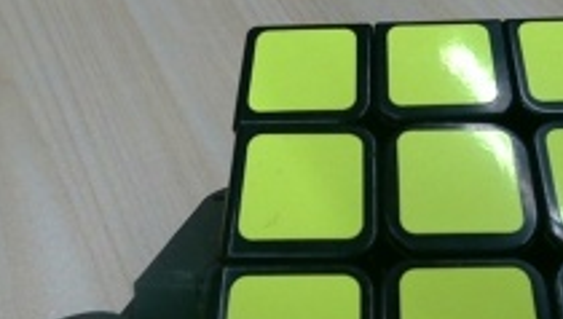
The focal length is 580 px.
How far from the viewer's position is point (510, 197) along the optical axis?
0.062 meters

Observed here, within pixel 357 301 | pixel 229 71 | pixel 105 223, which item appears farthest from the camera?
pixel 229 71

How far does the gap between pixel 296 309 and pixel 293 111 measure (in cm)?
2.6

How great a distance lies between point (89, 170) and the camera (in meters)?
0.152

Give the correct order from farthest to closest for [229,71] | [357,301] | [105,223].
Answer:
1. [229,71]
2. [105,223]
3. [357,301]

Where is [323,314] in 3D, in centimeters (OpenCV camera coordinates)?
(0.4, 1.6, 6.0)

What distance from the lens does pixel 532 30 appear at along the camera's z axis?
0.075 m

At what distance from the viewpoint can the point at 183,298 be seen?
0.224ft

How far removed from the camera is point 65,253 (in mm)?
141

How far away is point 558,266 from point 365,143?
0.027 metres

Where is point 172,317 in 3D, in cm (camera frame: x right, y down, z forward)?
(-1.2, 1.8, 6.9)

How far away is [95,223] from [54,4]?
0.260ft

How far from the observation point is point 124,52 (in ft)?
0.570

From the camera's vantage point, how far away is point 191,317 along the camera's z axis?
0.068 m

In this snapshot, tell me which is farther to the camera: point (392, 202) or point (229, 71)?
point (229, 71)

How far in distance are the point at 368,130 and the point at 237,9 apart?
0.115 metres

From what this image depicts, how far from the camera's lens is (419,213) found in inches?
2.49

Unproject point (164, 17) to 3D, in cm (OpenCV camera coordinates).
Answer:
(-3.3, -4.1, 17.9)

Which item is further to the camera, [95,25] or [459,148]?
[95,25]

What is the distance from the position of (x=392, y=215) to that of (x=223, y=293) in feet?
0.066

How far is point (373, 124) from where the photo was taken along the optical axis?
73 mm

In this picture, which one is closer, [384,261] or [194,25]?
[384,261]
